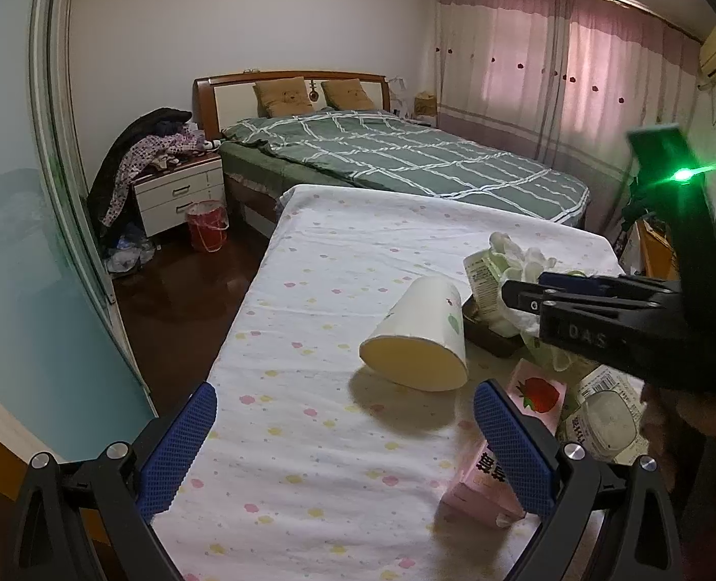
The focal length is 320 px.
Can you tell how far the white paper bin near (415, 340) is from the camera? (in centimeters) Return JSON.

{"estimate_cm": 21.9}

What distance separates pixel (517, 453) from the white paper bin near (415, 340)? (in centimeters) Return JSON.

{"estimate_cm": 14.4}

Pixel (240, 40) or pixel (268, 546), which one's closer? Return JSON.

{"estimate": "pixel (268, 546)"}

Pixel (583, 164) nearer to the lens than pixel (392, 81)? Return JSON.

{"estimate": true}

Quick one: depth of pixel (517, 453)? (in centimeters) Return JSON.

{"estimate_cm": 7.6}

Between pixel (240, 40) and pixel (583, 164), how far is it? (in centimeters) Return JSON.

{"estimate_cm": 309.2}

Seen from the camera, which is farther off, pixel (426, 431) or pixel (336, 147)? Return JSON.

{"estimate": "pixel (336, 147)"}

